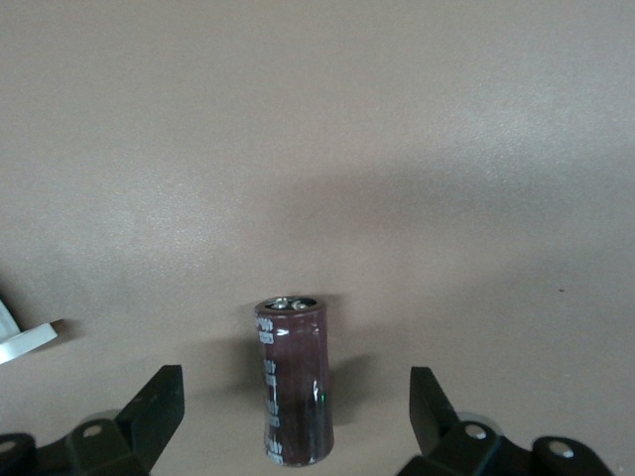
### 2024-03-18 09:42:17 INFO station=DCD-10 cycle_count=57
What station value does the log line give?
DCD-10

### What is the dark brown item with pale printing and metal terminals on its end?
It is a capacitor.

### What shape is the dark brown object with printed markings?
An upright cylinder

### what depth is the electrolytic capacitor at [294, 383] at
0.146 meters or so.

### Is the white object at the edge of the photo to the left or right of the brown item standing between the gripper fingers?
Left

